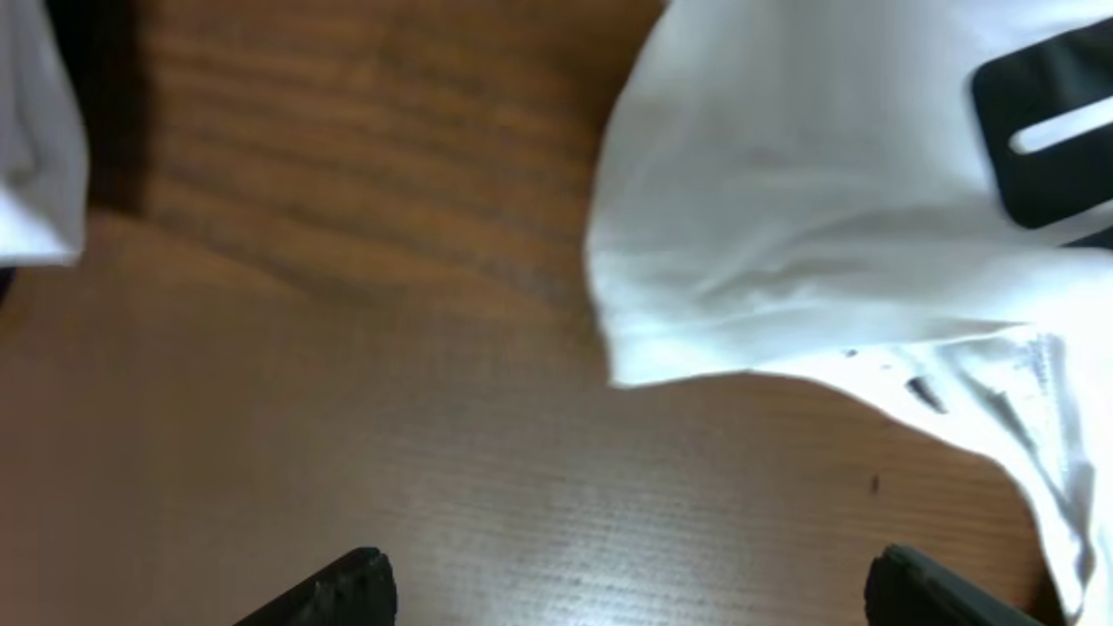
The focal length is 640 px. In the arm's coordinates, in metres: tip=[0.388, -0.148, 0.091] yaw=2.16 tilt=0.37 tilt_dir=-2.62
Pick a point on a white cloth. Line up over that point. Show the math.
White cloth: at (42, 128)
Spot straight below the gripper: (621, 435)
Gap right in the picture ≈ -0.139 m
Gap up in the picture ≈ 0.081 m
Picture right, in the arm's axes = (cos(yaw), sin(yaw)) = (cos(2.16), sin(2.16)) = (-0.556, 0.831)
Picture up, in the arm's axes = (-sin(yaw), cos(yaw)) = (-0.831, -0.556)
Move = gap right * picture right + gap up * picture up = -0.139 * (-0.556, 0.831) + 0.081 * (-0.831, -0.556) = (0.010, -0.161) m
New position = tip + move = (0.388, -0.148) + (0.010, -0.161) = (0.398, -0.309) m
Length of the move = sqrt(0.010^2 + (-0.161)^2) = 0.161 m
Already lined up (within 0.02 m)? 0.161 >= 0.02, so no
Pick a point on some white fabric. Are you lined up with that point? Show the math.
White fabric: at (809, 252)
Spot straight below the gripper: (621, 435)
Gap right in the picture ≈ 0.055 m
Gap up in the picture ≈ 0.055 m
Picture right, in the arm's axes = (cos(yaw), sin(yaw)) = (cos(2.16), sin(2.16)) = (-0.556, 0.831)
Picture up, in the arm's axes = (-sin(yaw), cos(yaw)) = (-0.831, -0.556)
Move = gap right * picture right + gap up * picture up = 0.055 * (-0.556, 0.831) + 0.055 * (-0.831, -0.556) = (-0.076, 0.015) m
New position = tip + move = (0.388, -0.148) + (-0.076, 0.015) = (0.312, -0.133) m
Length of the move = sqrt((-0.076)^2 + 0.015^2) = 0.077 m
Lined up (within 0.02 m)? 0.077 >= 0.02, so no
